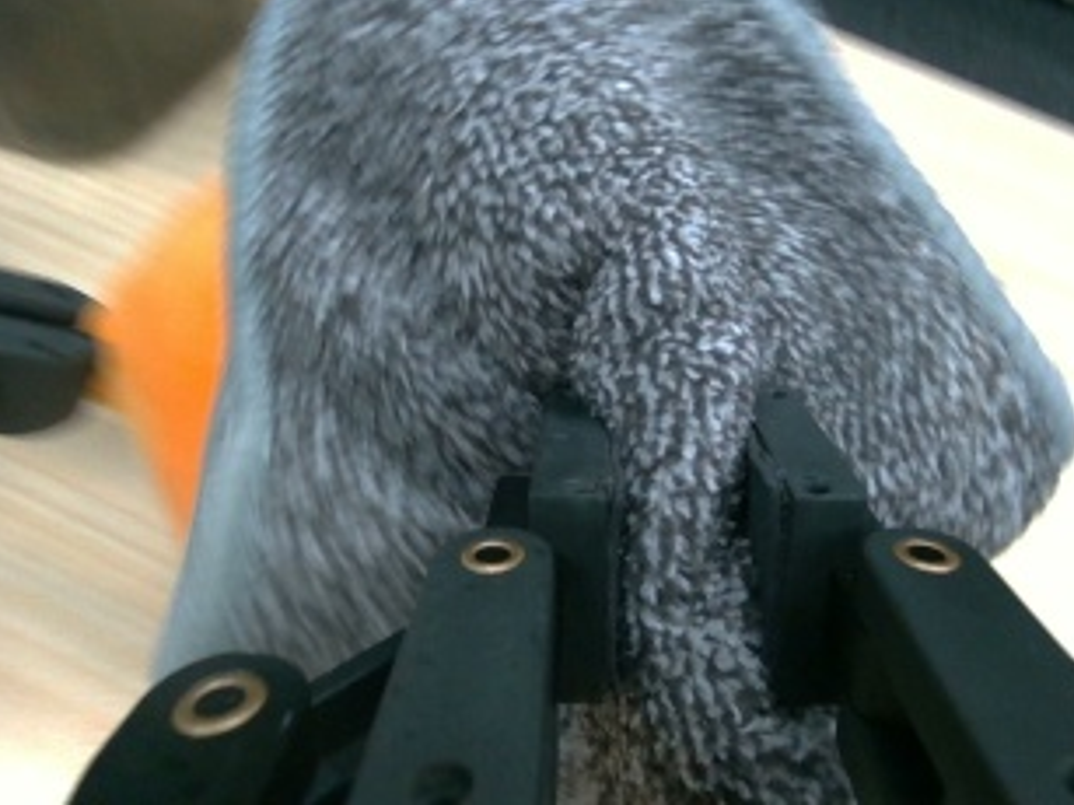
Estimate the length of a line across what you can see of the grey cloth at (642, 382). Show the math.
True size: about 10.9 cm
Opposite edges: (232, 323), (1070, 444)
Size in pixels = sqrt((1070 - 232)^2 + (444 - 323)^2) = 847 px
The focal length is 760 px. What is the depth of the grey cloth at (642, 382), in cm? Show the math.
Distance from the camera = focal length * true size / size in pixels = 760 * 10.9 / 847 = 9.8 cm
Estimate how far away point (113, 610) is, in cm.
18.8
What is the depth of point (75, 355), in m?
0.140
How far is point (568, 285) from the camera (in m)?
0.090
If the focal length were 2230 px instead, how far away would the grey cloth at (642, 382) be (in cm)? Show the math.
Distance from the camera = focal length * true size / size in pixels = 2230 * 10.9 / 847 = 28.7 cm
